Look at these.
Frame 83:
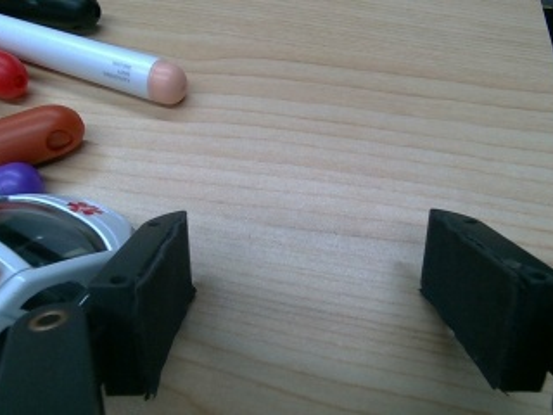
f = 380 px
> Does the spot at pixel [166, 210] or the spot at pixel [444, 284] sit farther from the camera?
The spot at pixel [166, 210]
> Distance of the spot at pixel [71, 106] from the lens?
14.3 centimetres
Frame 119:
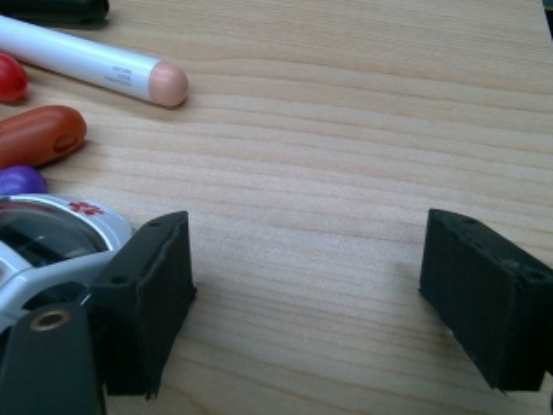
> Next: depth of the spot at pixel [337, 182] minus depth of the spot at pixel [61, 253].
3.7 centimetres
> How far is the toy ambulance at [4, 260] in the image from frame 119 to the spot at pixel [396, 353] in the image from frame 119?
9.7 centimetres
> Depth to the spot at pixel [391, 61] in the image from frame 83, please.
15.7 centimetres
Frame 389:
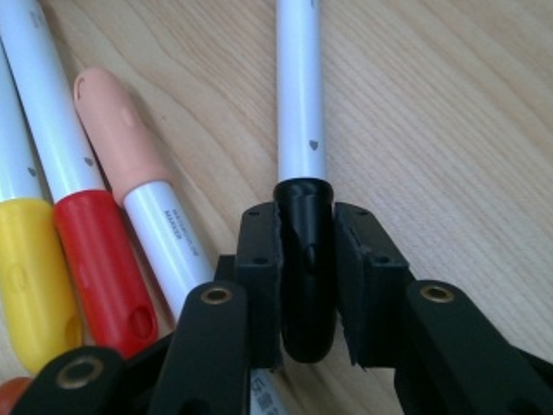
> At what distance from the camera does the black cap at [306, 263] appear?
8.7 centimetres
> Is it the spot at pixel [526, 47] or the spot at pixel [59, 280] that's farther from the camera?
The spot at pixel [526, 47]
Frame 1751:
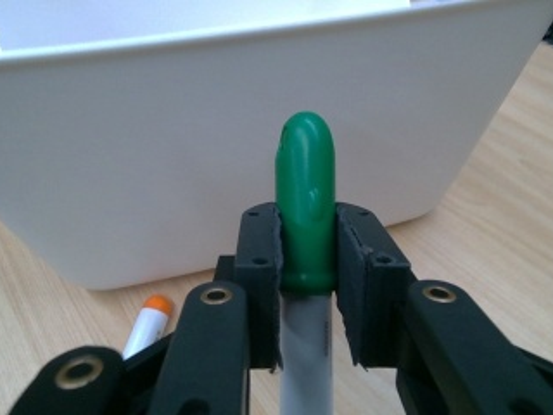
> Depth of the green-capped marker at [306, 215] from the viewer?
9.6 centimetres
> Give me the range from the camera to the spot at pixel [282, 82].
12.3 centimetres
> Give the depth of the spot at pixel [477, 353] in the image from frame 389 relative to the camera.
5.3 centimetres
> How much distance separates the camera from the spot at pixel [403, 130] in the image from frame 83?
13.8 centimetres
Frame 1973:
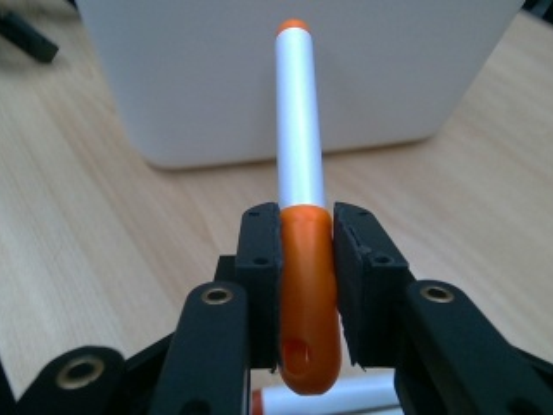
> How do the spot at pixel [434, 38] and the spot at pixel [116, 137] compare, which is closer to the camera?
The spot at pixel [434, 38]
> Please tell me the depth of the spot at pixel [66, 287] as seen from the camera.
20.8 centimetres
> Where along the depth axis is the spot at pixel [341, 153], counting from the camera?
28.9 centimetres
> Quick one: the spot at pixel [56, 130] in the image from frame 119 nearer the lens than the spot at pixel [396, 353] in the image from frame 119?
No
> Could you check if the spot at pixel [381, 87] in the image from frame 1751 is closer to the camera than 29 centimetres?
Yes
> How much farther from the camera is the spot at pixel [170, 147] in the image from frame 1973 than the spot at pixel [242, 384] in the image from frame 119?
13.9 centimetres
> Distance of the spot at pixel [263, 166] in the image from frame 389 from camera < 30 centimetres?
Yes
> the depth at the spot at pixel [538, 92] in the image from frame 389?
13.5 centimetres
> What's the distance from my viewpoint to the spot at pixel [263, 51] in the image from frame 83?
15.9 centimetres
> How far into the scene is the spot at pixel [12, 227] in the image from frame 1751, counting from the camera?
15.3 centimetres
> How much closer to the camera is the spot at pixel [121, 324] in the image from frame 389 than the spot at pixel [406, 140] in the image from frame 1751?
7.5 centimetres
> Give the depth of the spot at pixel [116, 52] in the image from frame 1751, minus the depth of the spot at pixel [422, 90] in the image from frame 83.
-4.8 centimetres
